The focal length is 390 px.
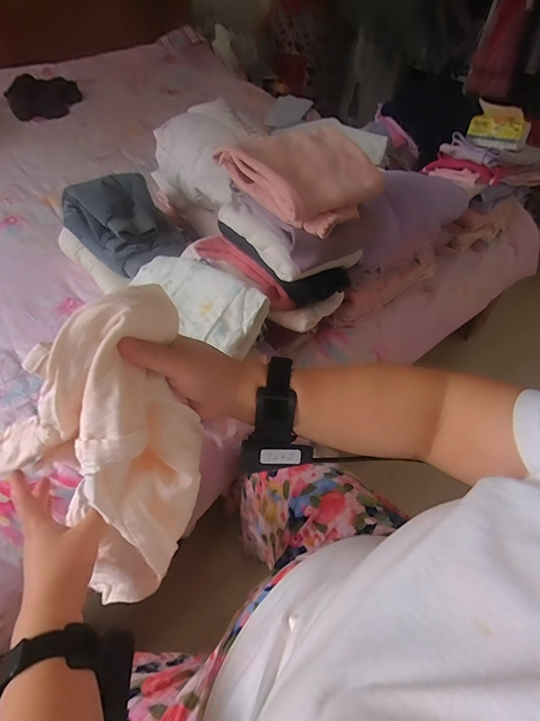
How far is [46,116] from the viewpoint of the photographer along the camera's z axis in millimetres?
1557

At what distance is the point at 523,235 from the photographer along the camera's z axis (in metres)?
1.211

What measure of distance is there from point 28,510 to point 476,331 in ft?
5.929

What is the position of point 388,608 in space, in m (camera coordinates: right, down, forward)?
(0.066, 0.139, 0.219)

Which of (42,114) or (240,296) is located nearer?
(240,296)

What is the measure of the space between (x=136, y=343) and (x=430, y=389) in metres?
0.250

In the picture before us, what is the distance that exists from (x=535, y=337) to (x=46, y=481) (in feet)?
6.567

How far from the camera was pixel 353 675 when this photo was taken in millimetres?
196

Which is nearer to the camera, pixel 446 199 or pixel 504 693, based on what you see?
pixel 504 693

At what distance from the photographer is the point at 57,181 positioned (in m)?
1.249

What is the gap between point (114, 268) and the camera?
2.608ft

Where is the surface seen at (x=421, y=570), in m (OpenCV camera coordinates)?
(0.088, 0.122, 0.226)

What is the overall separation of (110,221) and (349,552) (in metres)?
0.729

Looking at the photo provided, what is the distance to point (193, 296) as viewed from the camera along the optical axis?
63.8 cm

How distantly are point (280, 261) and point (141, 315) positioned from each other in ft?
1.192

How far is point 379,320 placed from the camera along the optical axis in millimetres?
883

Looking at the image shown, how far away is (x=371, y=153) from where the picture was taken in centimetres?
106.2

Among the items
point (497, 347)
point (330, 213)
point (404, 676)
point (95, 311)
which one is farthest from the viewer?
point (497, 347)

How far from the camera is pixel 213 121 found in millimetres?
918

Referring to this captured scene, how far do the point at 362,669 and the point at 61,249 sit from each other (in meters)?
1.034

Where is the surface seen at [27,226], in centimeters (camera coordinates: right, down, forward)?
(-65.5, -36.3, 105.2)

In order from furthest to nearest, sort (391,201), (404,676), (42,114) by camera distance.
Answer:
(42,114), (391,201), (404,676)
